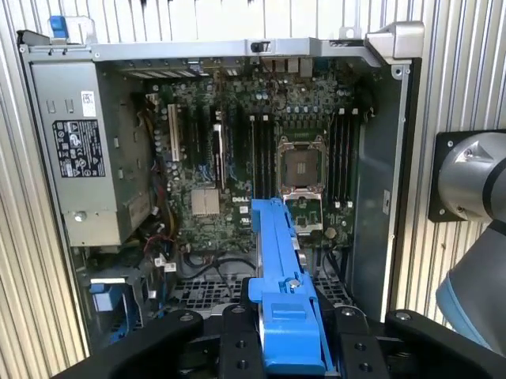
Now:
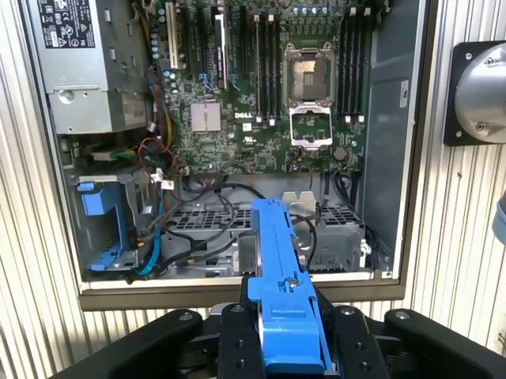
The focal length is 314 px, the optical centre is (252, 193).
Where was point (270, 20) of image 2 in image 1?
[265, 119]
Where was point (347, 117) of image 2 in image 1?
[337, 203]
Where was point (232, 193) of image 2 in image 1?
[230, 265]
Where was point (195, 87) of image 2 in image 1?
[195, 175]
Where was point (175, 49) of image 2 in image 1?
[177, 143]
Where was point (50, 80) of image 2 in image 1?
[65, 203]
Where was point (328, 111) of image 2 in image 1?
[319, 197]
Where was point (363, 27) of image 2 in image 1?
[351, 122]
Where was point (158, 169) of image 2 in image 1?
[161, 254]
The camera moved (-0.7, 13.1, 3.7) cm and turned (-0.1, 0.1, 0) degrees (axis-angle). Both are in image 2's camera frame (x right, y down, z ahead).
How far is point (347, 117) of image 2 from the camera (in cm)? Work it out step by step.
Same point in image 1: (337, 203)
Lens distortion: small
Corrected for the turn = (337, 203) rotated by (0.1, -0.1, 0) degrees = (336, 202)
Parallax in y = 202 - 117 = 85 px
Pixels from centre = 202 - 193 = 9 px
Depth = (focal length * move down - pixels from centre * move ahead) / parallax = (314 * 13.1 - 9 * 3.7) / 85 = (4113.4 - 33.3) / 85 = 4080.1 / 85 = 48.0 cm
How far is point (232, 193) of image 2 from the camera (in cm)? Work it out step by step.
Same point in image 1: (230, 265)
Lens distortion: small
Corrected for the turn = (230, 265) rotated by (0.1, -0.1, 0) degrees = (229, 264)
Parallax in y = 264 - 193 = 71 px
Pixels from centre = 264 - 193 = 71 px
Depth = (focal length * move down - pixels from centre * move ahead) / parallax = (314 * 13.1 - 71 * 3.7) / 71 = (4113.4 - 262.7) / 71 = 3850.7 / 71 = 54.2 cm
